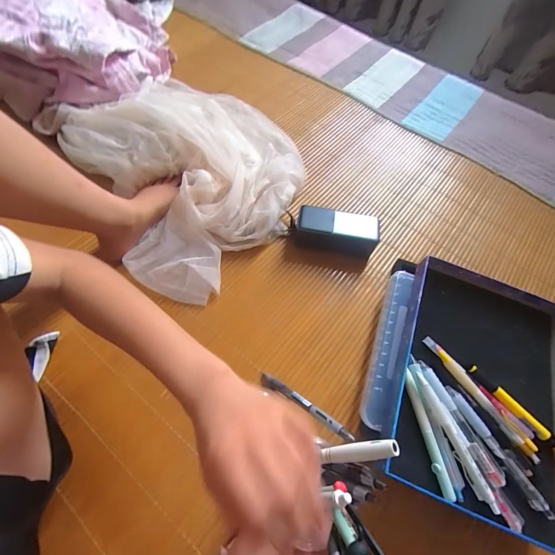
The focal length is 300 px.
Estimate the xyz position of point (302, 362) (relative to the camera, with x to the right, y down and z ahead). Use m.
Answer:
(0.034, 0.117, 0.409)

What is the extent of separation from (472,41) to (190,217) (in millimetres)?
1355

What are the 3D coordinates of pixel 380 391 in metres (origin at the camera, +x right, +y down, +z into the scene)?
(0.118, 0.131, 0.345)

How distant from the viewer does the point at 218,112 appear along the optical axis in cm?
58.3

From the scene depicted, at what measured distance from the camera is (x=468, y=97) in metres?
0.719

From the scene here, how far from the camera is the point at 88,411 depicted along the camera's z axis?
372mm

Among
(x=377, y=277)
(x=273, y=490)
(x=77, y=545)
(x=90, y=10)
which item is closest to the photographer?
(x=273, y=490)

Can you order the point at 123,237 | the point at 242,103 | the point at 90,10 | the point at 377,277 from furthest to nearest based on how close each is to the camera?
1. the point at 90,10
2. the point at 242,103
3. the point at 377,277
4. the point at 123,237

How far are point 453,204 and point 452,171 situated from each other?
94 mm

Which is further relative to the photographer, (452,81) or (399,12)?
(399,12)

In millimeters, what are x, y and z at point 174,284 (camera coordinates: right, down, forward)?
(-149, 10, 435)

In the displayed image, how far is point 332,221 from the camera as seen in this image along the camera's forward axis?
465 mm

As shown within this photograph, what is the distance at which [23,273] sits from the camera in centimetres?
21.3

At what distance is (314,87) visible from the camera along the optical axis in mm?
737

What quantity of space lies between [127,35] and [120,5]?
0.106m

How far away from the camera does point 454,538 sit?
324 mm

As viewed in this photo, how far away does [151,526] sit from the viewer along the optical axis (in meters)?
0.312

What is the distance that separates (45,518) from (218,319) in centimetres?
27.9

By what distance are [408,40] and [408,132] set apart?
715mm

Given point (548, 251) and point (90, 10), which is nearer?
point (548, 251)

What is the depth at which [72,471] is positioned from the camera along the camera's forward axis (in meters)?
0.342

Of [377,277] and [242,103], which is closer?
[377,277]

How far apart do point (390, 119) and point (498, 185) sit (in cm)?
26.4
